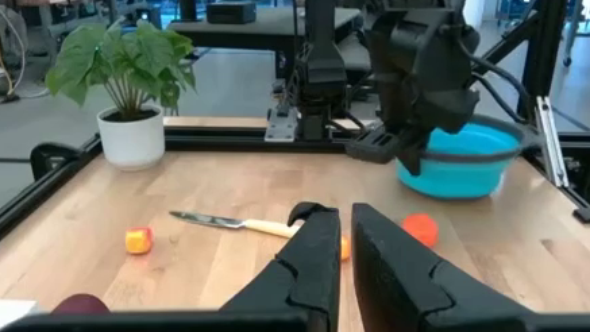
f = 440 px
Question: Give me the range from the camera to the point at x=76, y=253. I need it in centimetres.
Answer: 49.3 centimetres.

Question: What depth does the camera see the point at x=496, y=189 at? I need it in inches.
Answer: 24.8 inches.

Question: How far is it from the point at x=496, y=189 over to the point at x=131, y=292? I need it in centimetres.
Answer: 49.9 centimetres.

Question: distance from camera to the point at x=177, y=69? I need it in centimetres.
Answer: 61.4 centimetres.

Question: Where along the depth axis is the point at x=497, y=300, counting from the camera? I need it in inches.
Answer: 2.5 inches.

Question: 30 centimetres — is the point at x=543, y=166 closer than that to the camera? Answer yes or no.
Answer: No.

